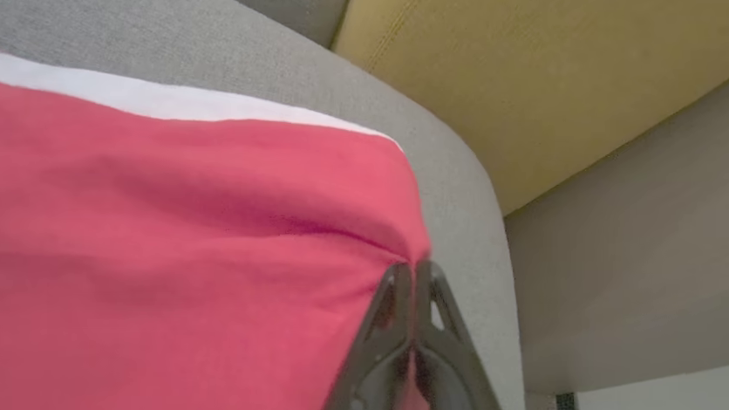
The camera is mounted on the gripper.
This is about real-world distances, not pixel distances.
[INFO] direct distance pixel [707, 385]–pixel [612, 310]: 0.25 m.
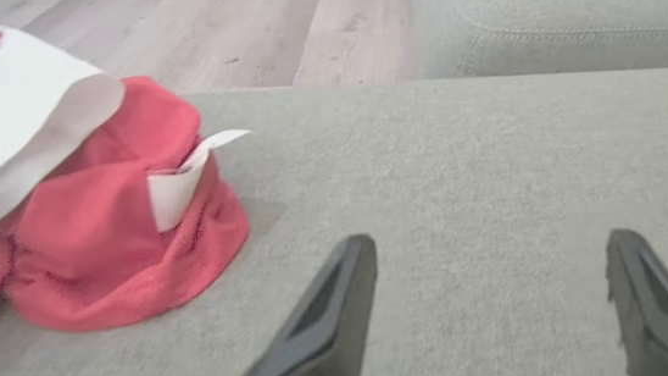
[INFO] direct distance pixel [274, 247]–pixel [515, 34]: 0.41 m.
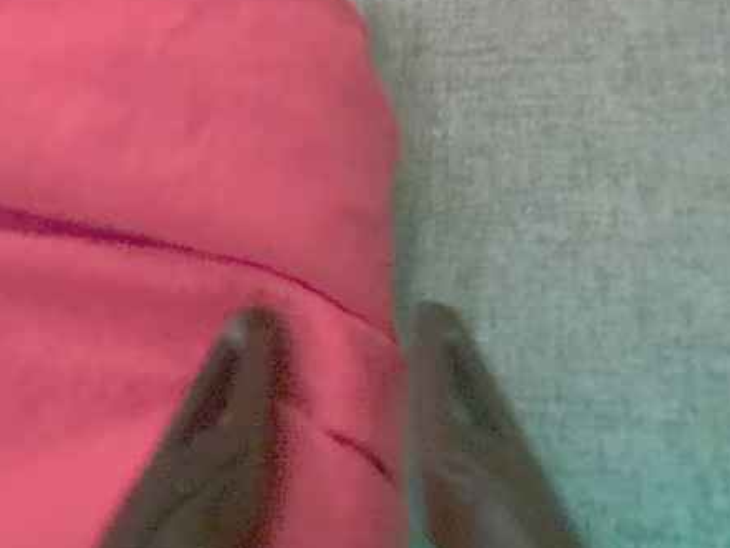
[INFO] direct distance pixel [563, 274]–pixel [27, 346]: 0.07 m.
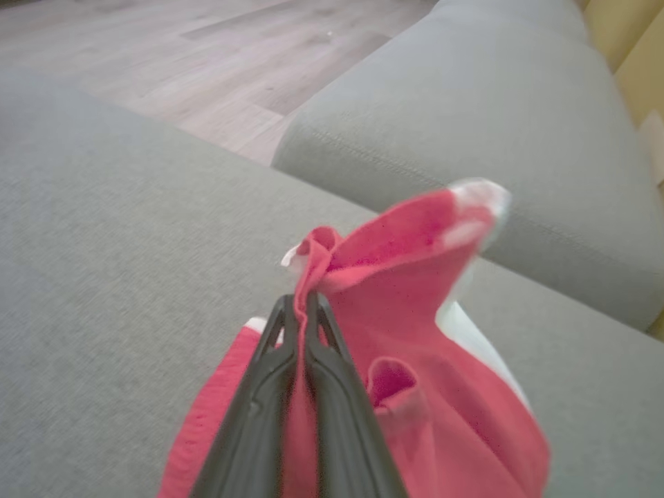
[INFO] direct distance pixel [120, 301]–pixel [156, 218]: 0.08 m.
